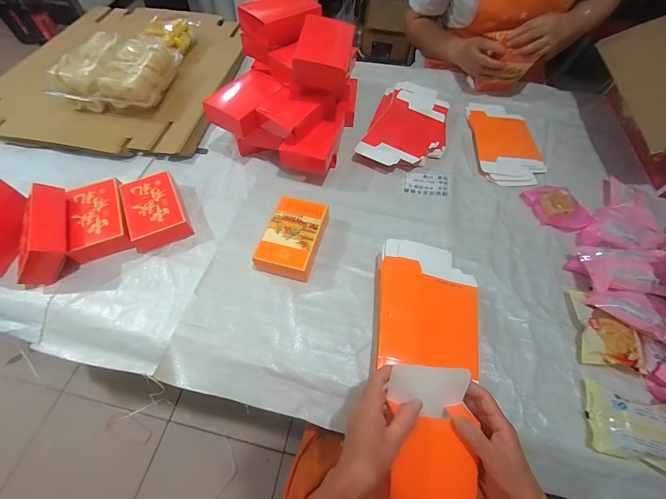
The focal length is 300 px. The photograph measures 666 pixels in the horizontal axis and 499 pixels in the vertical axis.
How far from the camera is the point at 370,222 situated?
63.4cm

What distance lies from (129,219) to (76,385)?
2.940 feet

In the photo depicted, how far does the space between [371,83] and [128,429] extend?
1359 millimetres

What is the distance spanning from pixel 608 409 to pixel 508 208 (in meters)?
0.394

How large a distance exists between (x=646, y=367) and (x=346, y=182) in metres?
0.629

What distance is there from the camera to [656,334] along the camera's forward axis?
0.477 meters

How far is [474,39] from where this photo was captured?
83.0cm

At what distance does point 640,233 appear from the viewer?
59.8 cm

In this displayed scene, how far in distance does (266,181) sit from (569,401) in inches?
27.49

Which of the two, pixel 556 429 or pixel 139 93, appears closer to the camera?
pixel 556 429

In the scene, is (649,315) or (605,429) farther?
(649,315)

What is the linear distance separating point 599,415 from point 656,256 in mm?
300

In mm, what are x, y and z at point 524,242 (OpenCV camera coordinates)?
(402, -15, 622)

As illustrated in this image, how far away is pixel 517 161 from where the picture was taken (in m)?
0.744

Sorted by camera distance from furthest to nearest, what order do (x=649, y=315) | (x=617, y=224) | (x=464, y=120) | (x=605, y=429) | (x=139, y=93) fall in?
(x=464, y=120) → (x=139, y=93) → (x=617, y=224) → (x=649, y=315) → (x=605, y=429)

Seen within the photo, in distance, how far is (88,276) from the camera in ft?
1.838

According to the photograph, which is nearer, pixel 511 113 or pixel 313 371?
pixel 313 371

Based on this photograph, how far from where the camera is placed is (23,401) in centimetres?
103.9

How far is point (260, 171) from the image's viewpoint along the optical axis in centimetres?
70.4

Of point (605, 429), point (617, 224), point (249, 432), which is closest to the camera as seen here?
point (605, 429)

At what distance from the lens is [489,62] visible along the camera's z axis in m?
0.799

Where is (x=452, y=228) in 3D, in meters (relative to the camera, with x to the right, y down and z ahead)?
(0.249, -0.044, 0.619)

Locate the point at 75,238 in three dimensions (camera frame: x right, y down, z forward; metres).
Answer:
(-0.465, -0.020, 0.533)
